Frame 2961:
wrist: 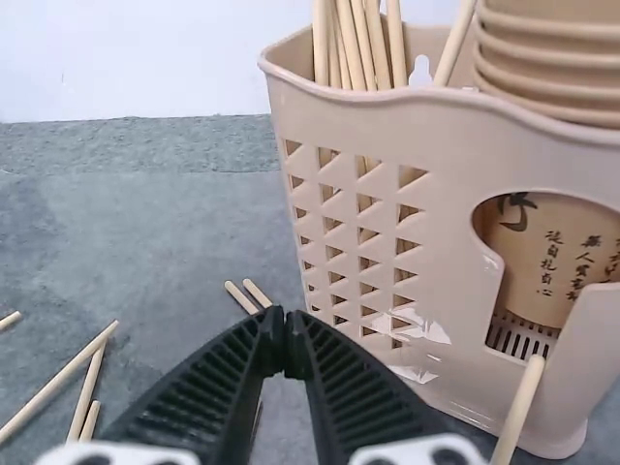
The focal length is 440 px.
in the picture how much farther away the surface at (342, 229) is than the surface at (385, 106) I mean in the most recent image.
Around 0.046m.
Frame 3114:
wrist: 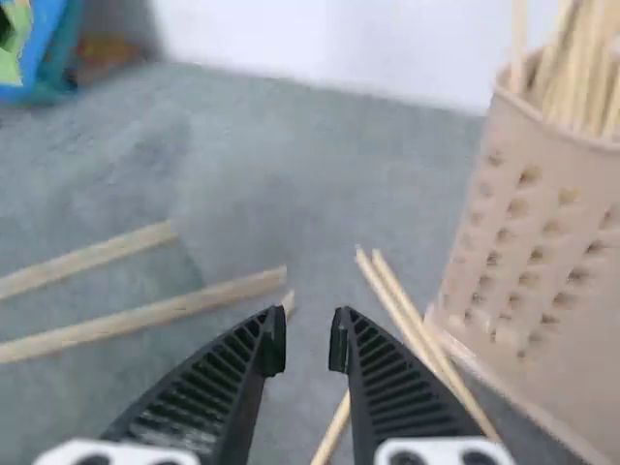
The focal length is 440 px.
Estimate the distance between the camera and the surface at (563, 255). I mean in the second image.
Around 0.163m.
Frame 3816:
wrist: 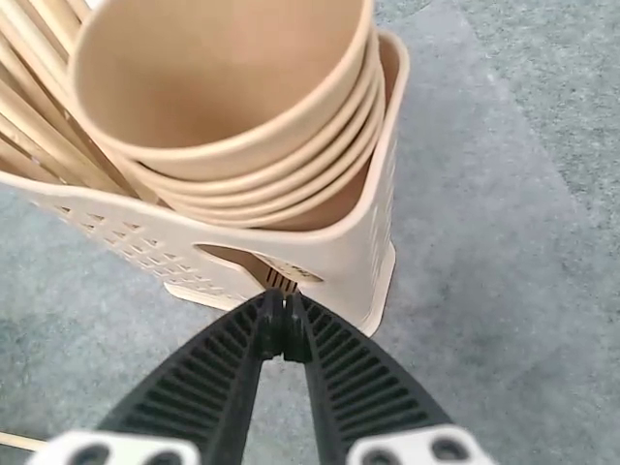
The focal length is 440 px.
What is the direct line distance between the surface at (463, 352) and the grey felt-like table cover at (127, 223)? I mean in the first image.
Around 0.286m.
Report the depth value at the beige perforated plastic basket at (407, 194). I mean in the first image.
Around 0.139m.
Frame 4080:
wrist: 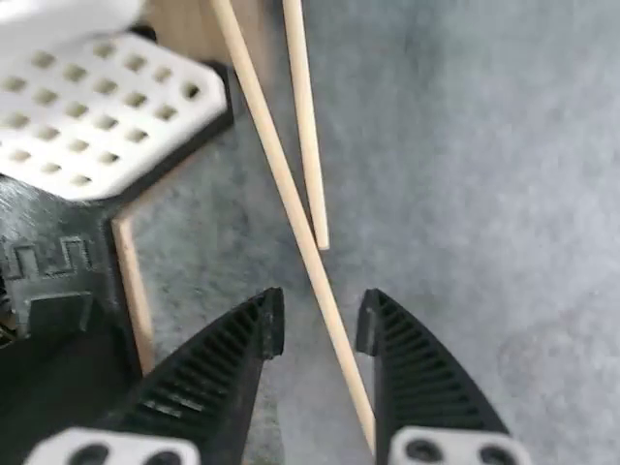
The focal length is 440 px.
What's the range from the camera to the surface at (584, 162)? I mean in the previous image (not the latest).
Around 0.285m.
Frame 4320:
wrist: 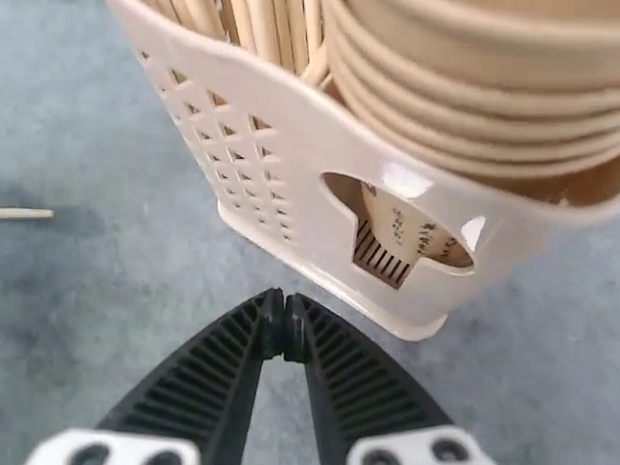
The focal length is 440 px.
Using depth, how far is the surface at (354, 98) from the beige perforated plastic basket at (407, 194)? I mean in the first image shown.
Around 0.035m.
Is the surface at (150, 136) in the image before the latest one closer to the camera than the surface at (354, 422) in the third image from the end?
No.
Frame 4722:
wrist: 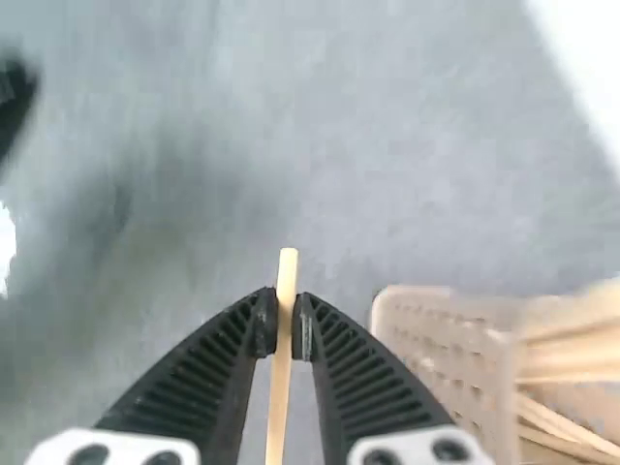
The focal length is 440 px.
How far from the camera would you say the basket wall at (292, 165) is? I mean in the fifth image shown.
Around 0.138m.
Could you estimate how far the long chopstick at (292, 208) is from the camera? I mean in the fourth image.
Around 0.146m.
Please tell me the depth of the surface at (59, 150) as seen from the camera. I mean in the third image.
Around 0.169m.
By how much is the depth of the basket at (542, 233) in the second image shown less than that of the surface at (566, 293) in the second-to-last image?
0.073m.
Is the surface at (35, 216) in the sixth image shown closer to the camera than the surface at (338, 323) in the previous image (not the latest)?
No.
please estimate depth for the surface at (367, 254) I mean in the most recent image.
Around 0.323m.
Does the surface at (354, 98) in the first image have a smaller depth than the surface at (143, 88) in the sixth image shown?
Yes.
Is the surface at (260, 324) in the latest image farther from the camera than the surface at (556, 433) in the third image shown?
No.
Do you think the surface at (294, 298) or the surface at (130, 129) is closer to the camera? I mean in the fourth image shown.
The surface at (130, 129).
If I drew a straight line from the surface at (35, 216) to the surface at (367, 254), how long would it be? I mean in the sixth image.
Around 0.217m.
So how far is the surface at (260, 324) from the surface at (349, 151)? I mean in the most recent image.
Around 0.224m.
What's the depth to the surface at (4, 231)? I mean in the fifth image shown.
Around 0.257m.
